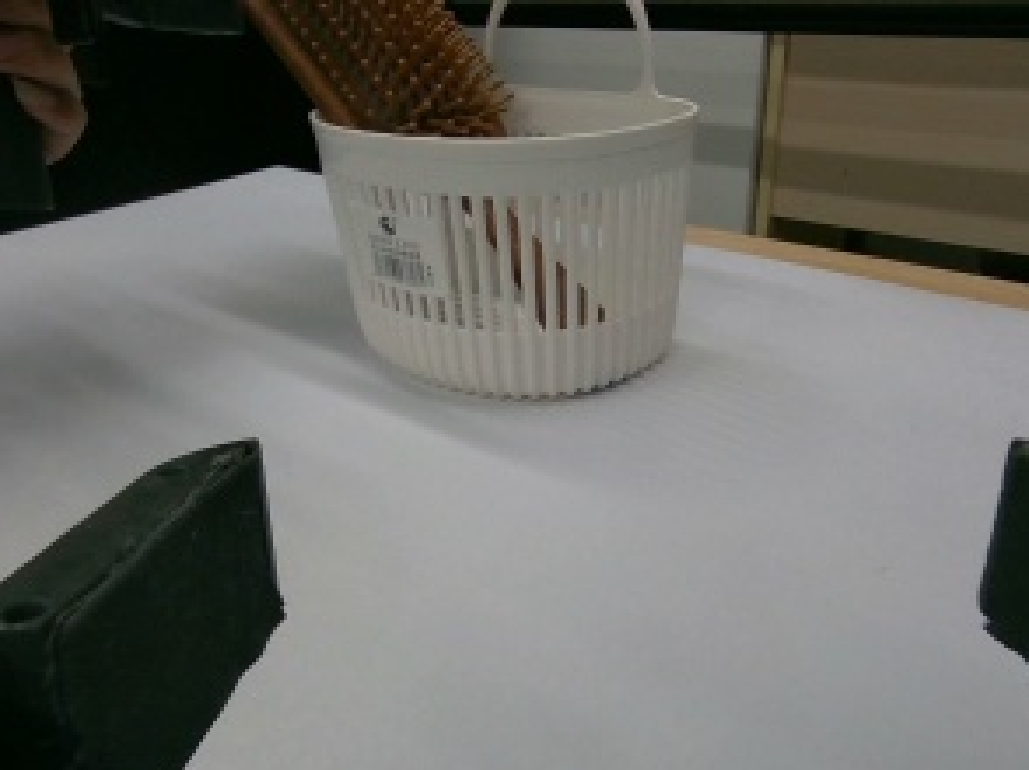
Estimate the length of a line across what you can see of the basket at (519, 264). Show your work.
Real size: about 14.3 cm
Opposite edges: (351, 288), (687, 169)
Size in the image = sqrt((687 - 351)^2 + (288 - 169)^2) = 356 px
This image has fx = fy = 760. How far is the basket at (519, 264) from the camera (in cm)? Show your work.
Distance from the camera = focal length * real size / size in the image = 760 * 14.3 / 356 = 30.5 cm
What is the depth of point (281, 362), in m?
0.345
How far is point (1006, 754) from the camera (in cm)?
16.6
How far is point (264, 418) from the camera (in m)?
0.302
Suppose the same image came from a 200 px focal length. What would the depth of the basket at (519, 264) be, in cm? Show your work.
Distance from the camera = focal length * real size / size in the image = 200 * 14.3 / 356 = 8.0 cm
